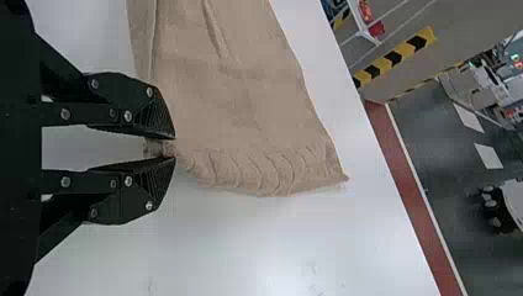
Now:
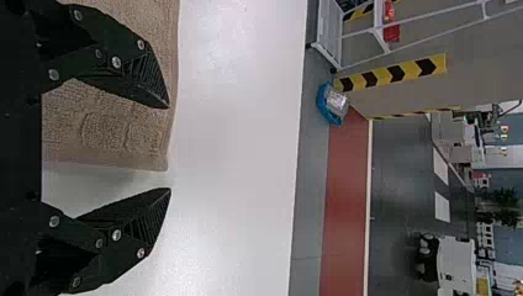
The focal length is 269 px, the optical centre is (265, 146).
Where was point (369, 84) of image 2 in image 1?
[374, 75]
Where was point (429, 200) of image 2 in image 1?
[473, 154]
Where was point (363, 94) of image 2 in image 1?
[371, 85]
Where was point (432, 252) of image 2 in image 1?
[499, 202]
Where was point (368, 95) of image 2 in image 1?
[376, 85]
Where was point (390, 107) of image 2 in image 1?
[400, 87]
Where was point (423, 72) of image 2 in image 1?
[417, 47]
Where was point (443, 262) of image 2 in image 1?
[514, 207]
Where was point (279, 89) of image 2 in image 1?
[358, 121]
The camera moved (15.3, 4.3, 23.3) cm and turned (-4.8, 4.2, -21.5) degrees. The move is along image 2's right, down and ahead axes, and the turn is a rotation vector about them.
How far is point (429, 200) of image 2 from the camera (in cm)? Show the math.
Same point in image 1: (473, 154)
Lens distortion: small
Without the rotation = (473, 154) rotated by (4.8, -4.2, 21.5) degrees = (430, 200)
Shift in x = 430 − 429 = 1 px, too small to triangulate
Estimated depth ≈ 499.6 cm
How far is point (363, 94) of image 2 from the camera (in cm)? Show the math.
Same point in image 1: (371, 85)
Lens distortion: small
Without the rotation = (371, 85) rotated by (4.8, -4.2, 21.5) degrees = (369, 103)
Shift in y = 103 − 94 = 9 px, too small to triangulate
Estimated depth ≈ 221.9 cm
